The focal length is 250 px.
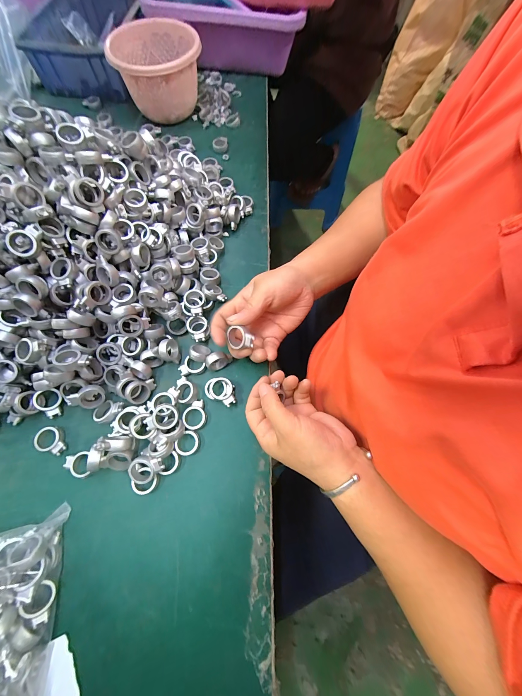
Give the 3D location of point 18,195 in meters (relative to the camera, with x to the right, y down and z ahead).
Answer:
(-0.245, -0.153, 0.243)

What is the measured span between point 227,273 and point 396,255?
8.82 inches

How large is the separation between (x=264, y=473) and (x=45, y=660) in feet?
0.770

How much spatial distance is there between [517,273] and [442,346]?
2.40 inches

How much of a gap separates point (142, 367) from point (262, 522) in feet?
0.693

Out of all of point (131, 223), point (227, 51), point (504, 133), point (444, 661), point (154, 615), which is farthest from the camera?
point (227, 51)

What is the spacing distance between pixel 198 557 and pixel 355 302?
0.303m

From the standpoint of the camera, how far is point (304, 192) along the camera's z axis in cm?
107.6

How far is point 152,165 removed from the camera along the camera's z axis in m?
0.324

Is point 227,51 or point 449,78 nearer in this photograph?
point 227,51

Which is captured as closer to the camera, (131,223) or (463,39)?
(131,223)

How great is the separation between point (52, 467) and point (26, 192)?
0.953 feet

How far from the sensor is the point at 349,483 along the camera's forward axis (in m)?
0.201

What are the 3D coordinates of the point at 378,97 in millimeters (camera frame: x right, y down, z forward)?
(612, -1312, 1335)

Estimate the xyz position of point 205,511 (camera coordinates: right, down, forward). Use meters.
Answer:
(-0.058, 0.171, 0.252)

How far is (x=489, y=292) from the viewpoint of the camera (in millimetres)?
146

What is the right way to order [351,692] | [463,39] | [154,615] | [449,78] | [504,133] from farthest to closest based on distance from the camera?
[449,78] → [463,39] → [351,692] → [154,615] → [504,133]

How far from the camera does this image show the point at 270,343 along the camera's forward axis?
0.277 m

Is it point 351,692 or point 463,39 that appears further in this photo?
point 463,39

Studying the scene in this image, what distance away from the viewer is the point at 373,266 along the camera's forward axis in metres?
0.234

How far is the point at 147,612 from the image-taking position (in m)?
0.224

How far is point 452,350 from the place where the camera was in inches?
6.49

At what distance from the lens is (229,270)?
36.3cm
